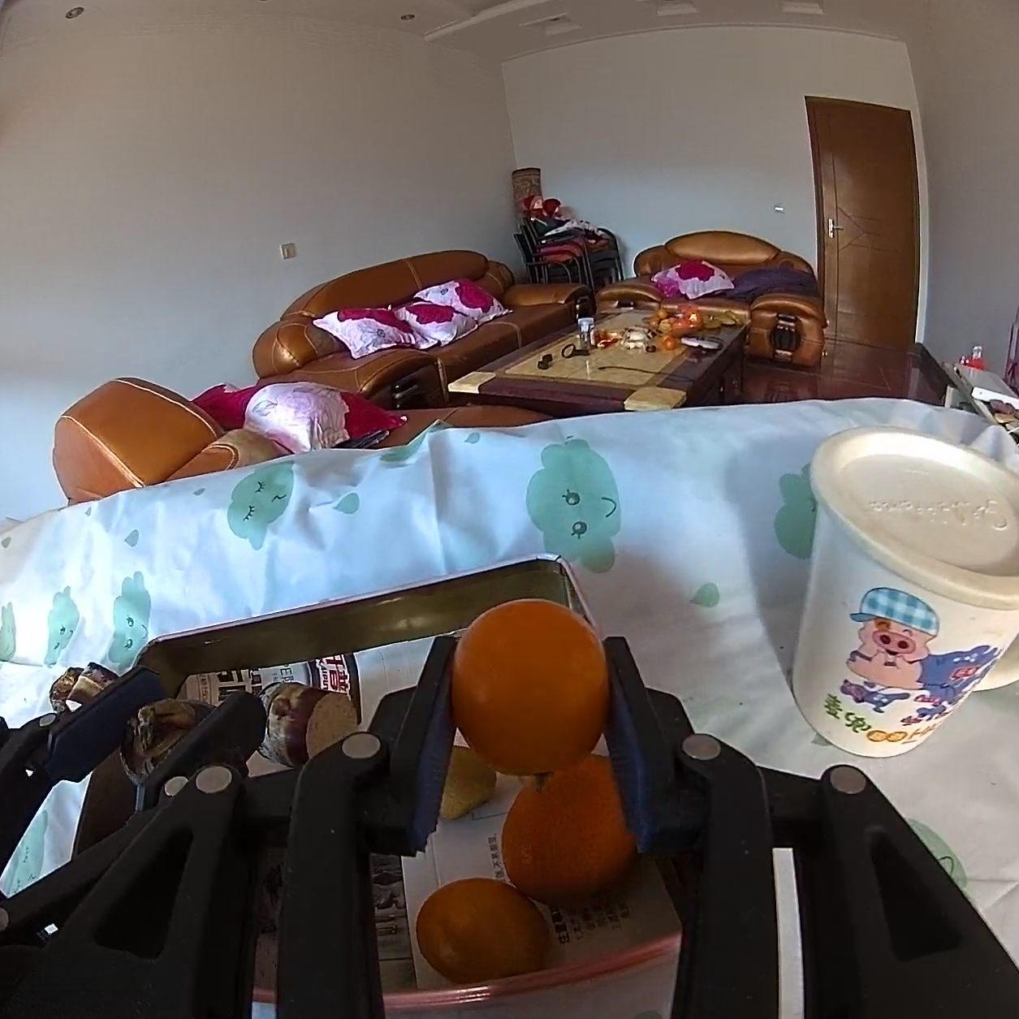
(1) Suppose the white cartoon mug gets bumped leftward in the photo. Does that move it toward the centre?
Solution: Yes.
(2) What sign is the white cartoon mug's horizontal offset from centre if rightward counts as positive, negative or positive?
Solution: Positive.
